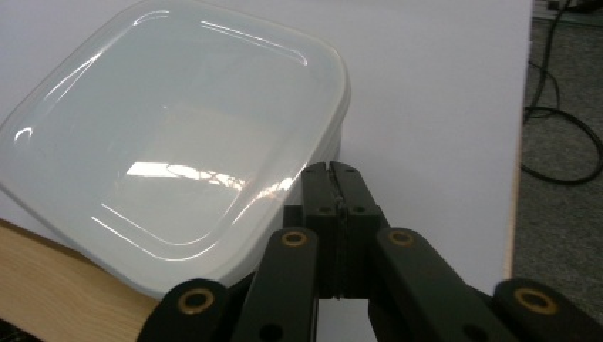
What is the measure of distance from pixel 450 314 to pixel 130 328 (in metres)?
0.17

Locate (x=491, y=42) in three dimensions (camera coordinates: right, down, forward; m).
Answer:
(0.126, -0.085, 0.203)

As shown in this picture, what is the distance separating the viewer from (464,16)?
8.49 inches

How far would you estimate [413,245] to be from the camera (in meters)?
0.07

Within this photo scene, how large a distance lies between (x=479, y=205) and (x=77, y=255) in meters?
0.22

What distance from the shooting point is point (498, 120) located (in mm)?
178

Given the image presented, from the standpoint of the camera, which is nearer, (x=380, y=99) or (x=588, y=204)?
(x=380, y=99)

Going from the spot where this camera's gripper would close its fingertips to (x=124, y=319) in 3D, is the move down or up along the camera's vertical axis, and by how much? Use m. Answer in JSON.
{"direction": "down", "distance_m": 0.071}

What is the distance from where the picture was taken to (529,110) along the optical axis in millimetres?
908

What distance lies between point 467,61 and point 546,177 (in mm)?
837

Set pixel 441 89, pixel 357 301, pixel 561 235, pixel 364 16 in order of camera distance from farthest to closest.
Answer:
pixel 561 235 → pixel 364 16 → pixel 441 89 → pixel 357 301

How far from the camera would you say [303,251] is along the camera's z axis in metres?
0.07

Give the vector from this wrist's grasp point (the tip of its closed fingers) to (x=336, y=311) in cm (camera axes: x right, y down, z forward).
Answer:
(0.8, 6.1, 3.5)

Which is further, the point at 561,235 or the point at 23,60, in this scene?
the point at 561,235

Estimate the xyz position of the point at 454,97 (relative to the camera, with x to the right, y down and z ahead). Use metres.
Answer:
(0.094, -0.045, 0.188)

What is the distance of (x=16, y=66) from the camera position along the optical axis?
0.816 feet

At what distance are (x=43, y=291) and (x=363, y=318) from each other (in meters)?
0.17

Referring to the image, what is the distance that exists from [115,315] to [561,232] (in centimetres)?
96.9

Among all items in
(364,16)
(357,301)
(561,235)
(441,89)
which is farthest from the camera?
(561,235)

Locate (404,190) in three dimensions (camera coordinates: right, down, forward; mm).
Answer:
(56, 11, 168)

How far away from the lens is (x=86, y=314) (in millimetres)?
163

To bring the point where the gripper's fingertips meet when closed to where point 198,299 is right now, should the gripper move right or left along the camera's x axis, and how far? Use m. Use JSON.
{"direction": "left", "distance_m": 0.028}

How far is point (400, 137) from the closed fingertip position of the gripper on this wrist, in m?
0.09

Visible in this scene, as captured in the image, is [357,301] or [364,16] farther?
[364,16]

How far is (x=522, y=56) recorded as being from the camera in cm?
19.6

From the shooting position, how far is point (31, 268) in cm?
17.5

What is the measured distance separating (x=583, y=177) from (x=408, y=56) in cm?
91.2
